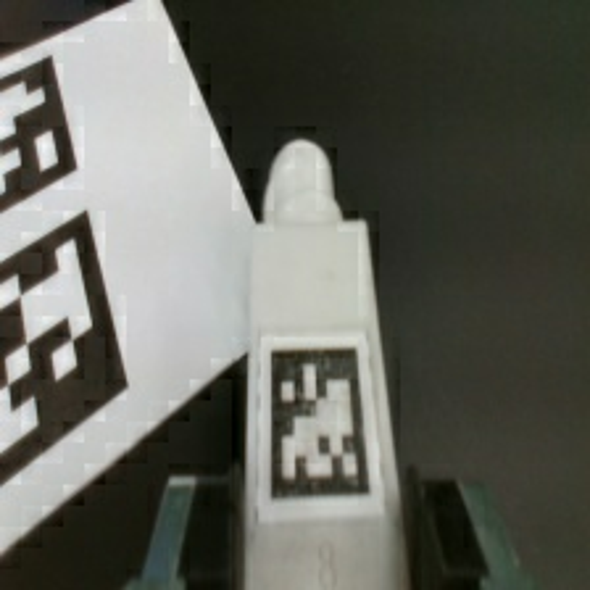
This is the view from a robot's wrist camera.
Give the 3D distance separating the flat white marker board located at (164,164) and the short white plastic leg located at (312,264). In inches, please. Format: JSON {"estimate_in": 3.6}
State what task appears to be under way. A gripper seems to be holding or moving a white part with a rounded tip over a dark surface.
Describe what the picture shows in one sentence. A white part with a rounded tip and a black-and-white square-patterned marker sits between two gripper fingers above a dark surface, with a white sheet bearing larger markers on the left.
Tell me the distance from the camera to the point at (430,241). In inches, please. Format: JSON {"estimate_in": 5.8}
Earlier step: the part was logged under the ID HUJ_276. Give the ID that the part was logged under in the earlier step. The part was logged under the ID HUJ_276.
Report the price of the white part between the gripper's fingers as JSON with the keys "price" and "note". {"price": null, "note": "The price can't be told from the photo."}
